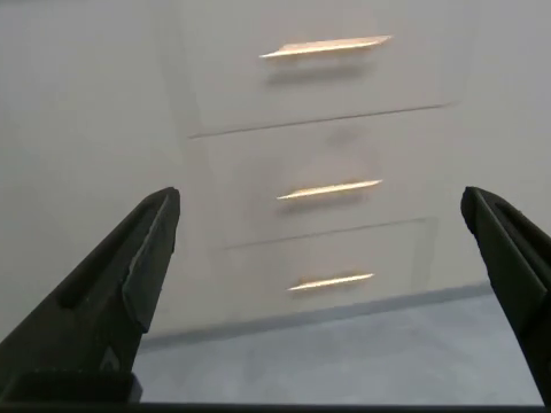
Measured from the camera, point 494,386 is 74.1 cm away.
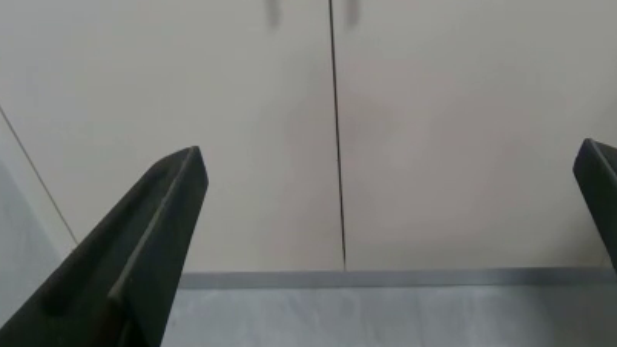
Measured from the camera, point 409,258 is 74.3 cm away.
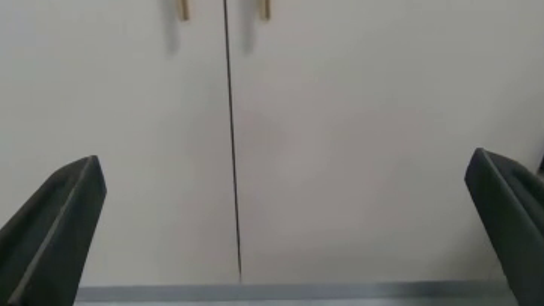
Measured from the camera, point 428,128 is 60.5 cm away.
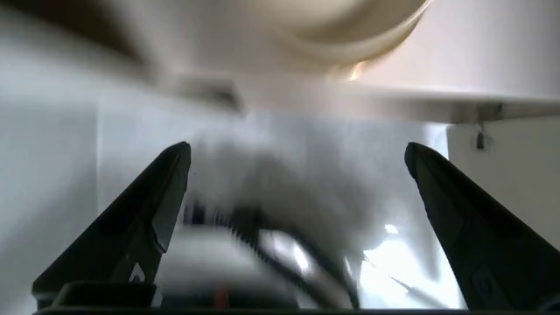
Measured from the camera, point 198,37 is 28.4 cm away.
